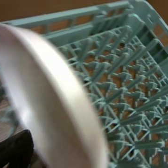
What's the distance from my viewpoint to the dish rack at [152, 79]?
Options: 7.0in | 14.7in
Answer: 14.7in
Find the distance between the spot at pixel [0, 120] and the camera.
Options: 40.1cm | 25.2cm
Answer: 25.2cm
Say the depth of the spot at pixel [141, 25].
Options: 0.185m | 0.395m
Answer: 0.395m
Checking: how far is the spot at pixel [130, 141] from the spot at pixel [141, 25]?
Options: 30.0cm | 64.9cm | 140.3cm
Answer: 30.0cm
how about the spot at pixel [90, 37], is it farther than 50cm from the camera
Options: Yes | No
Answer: No
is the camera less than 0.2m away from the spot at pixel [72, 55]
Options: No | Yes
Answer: No
